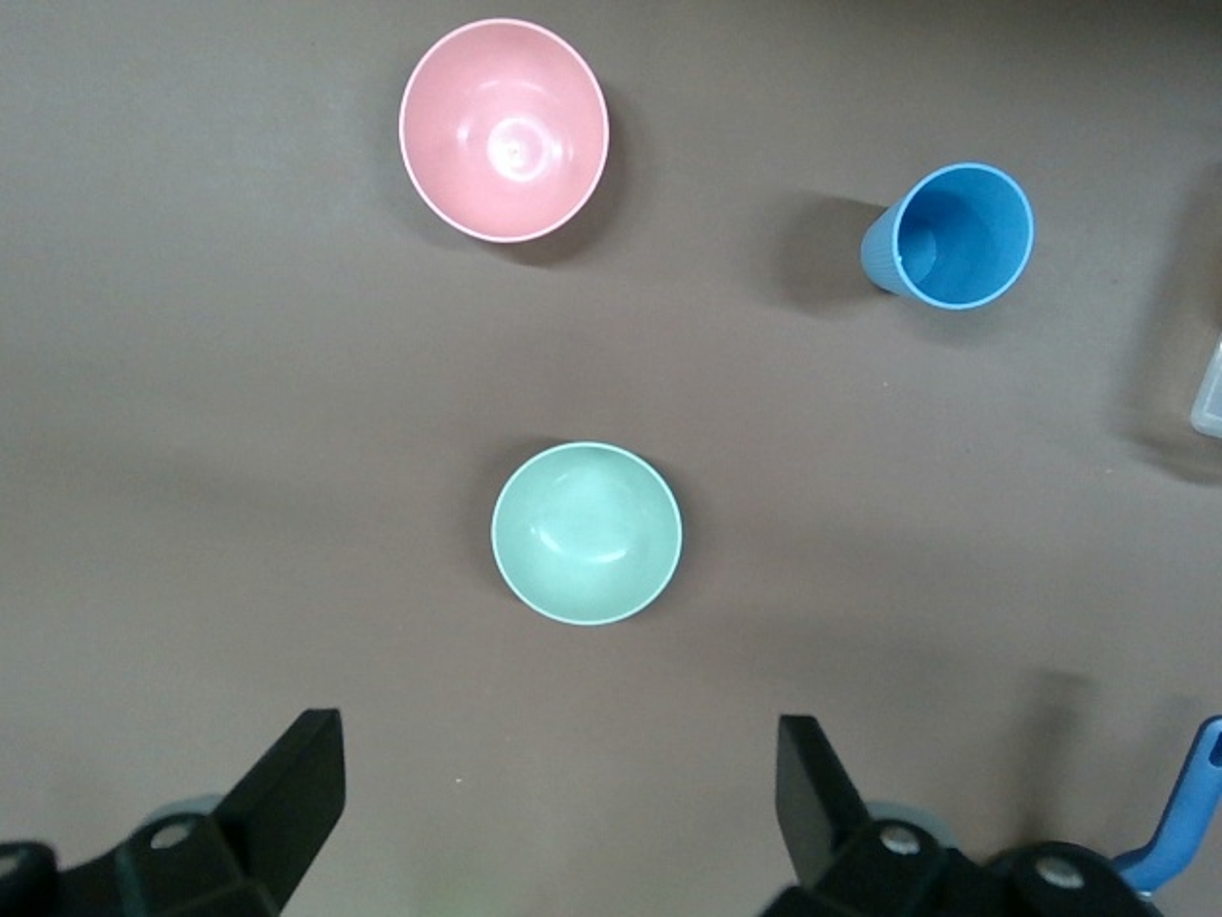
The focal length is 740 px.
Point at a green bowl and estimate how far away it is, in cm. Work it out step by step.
Location: (587, 526)
Edge pixels: (521, 468), (652, 599)
Span in pixels = sqrt((652 - 521)^2 + (599 - 468)^2) = 185 px
True span: about 13.6 cm
Distance from the camera = focal length * true span / span in pixels = 740 * 13.6 / 185 = 54.4 cm
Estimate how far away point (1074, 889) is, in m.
0.09
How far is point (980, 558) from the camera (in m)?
0.57
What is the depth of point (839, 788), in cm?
11.8
